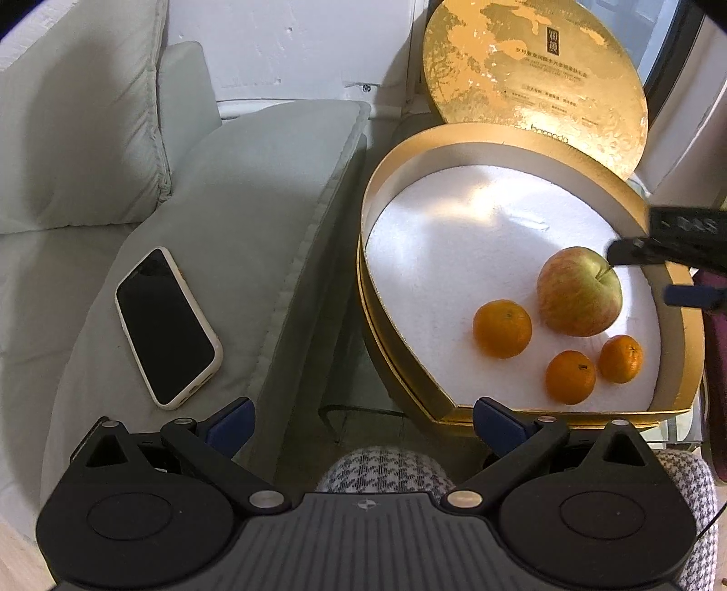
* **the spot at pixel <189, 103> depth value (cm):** 39.9
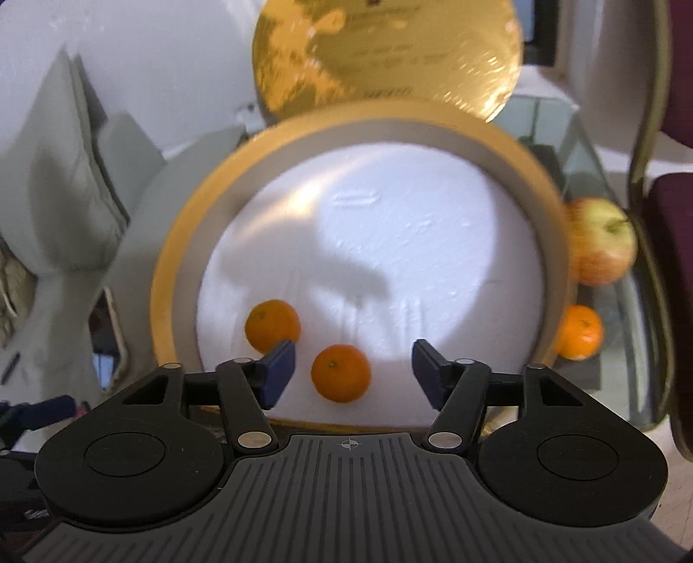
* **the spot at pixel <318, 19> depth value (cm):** 34.0
